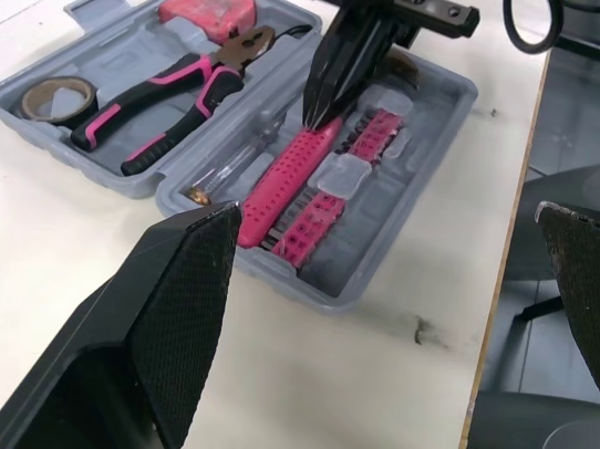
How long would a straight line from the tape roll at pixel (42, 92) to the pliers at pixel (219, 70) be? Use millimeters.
107 mm
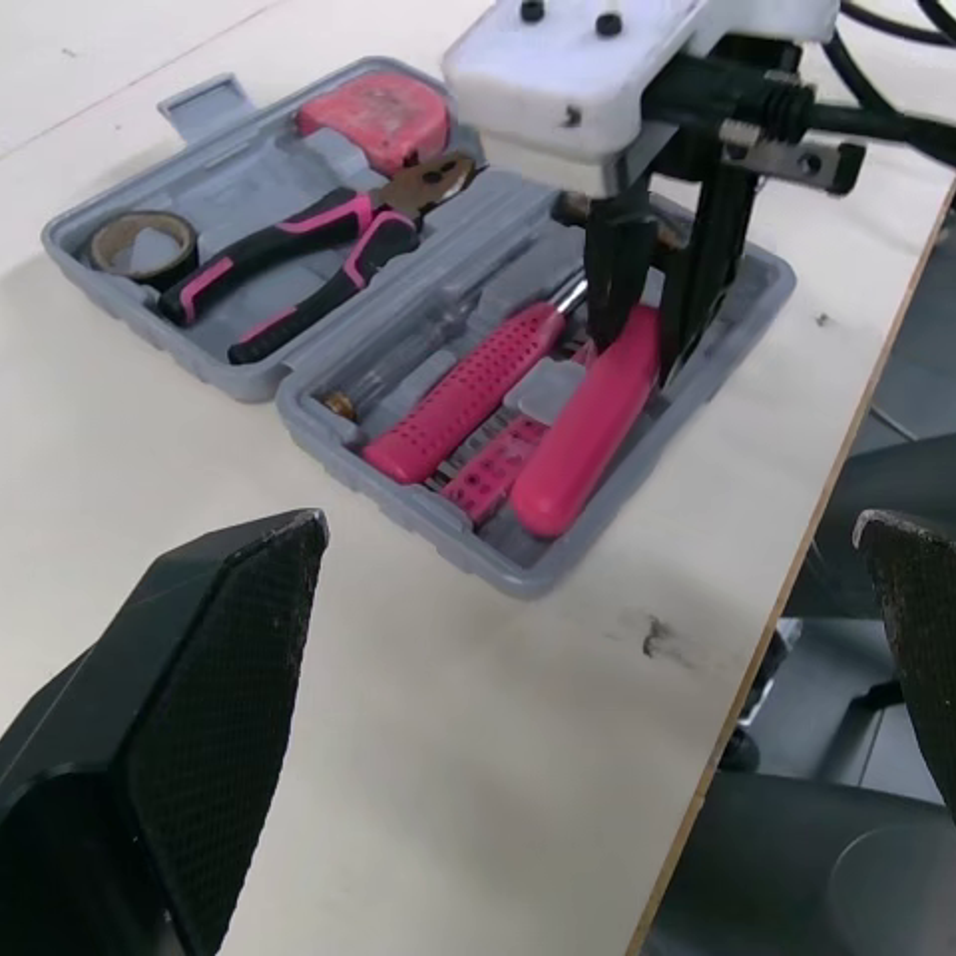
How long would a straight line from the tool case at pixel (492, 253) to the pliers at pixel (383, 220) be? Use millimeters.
48 mm
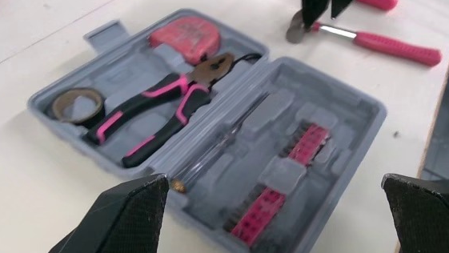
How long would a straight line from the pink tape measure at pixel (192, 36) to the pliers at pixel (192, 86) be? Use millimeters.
70 mm
